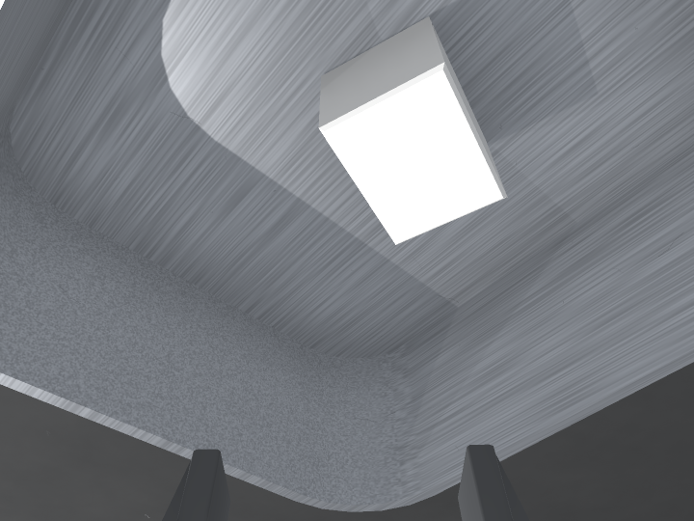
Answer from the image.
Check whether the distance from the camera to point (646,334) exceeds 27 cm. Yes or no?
no
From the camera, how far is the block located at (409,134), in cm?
18.8 cm
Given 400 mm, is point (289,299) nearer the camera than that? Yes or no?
yes
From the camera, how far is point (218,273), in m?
0.283 m
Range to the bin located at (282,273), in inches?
11.2 in
